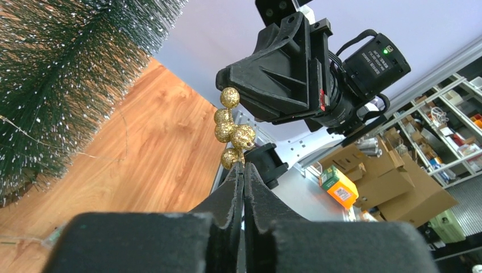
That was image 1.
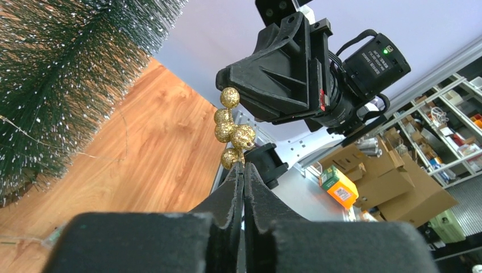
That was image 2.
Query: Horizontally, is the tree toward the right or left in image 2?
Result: Left
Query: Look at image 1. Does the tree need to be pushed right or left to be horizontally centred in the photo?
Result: Right
